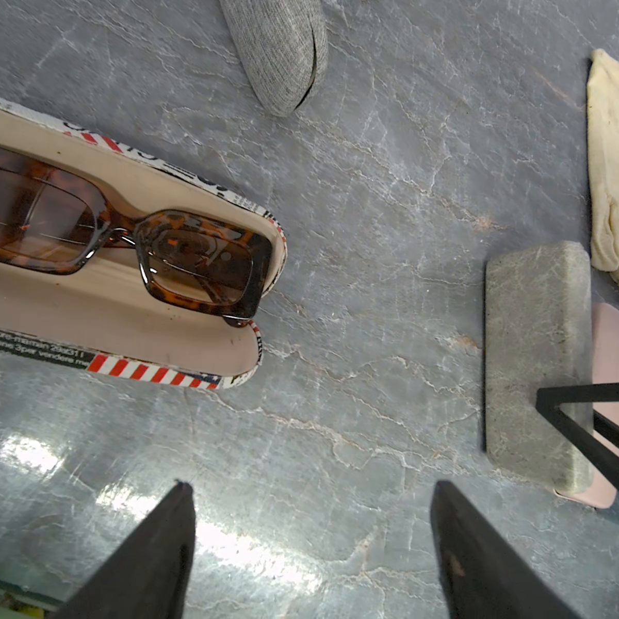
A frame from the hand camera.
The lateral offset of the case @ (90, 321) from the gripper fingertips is 10.0 cm left.
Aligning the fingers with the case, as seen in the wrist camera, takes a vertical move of 0.9 cm up.
